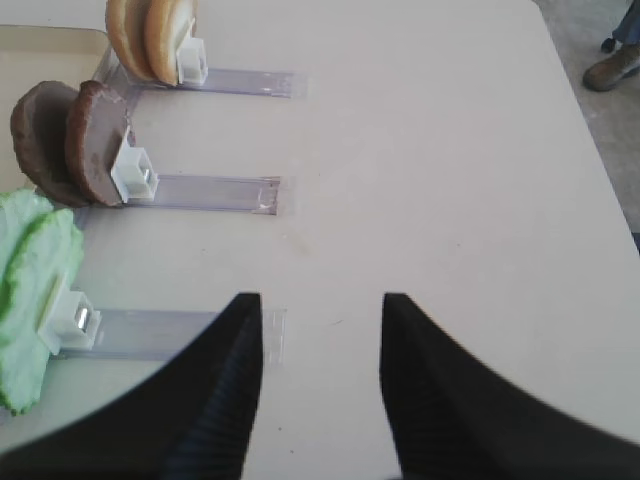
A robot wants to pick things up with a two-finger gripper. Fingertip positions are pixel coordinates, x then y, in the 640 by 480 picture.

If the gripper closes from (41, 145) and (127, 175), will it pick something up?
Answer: Yes

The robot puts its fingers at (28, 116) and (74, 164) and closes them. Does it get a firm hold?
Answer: No

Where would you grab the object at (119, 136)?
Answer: [[64, 115], [142, 120]]

